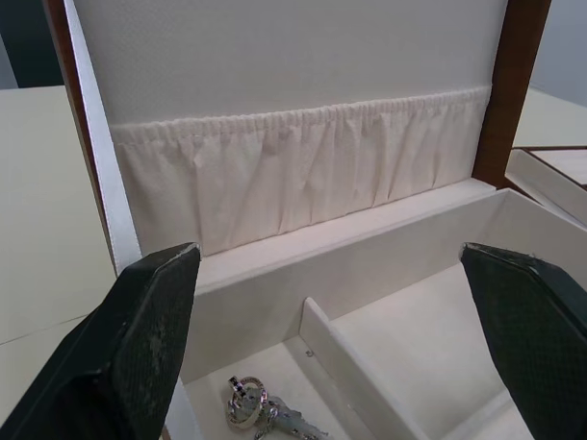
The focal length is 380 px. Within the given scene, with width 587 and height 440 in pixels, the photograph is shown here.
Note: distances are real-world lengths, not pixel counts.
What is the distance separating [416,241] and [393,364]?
0.215 ft

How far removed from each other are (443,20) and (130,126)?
16.2 centimetres

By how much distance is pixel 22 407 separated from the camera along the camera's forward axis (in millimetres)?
52

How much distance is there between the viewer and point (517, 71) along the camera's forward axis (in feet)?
0.711

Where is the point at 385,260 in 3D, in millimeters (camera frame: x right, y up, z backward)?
(48, -21, -199)

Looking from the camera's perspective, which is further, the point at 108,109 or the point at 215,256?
the point at 215,256

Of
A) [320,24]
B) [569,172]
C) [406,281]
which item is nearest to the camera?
[320,24]

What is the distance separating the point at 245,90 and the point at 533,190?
31.6 cm

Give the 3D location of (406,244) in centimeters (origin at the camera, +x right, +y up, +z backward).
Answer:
(6.0, -1.3, -20.2)

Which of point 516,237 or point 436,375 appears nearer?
point 436,375

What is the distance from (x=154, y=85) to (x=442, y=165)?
0.559 feet

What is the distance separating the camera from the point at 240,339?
167 millimetres

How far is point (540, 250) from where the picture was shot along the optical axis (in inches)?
8.87

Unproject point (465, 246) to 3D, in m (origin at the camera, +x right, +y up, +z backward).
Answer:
(0.045, -0.007, -0.100)

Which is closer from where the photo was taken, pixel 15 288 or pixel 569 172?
pixel 15 288

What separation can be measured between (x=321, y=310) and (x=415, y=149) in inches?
4.16

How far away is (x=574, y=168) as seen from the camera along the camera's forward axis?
0.348 meters

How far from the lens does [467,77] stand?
217 millimetres

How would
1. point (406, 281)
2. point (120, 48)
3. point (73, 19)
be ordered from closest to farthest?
point (73, 19)
point (120, 48)
point (406, 281)

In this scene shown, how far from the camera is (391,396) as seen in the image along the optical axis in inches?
5.78

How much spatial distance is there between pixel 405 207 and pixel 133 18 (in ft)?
0.521

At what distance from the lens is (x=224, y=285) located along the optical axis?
0.494 feet

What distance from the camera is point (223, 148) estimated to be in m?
0.156
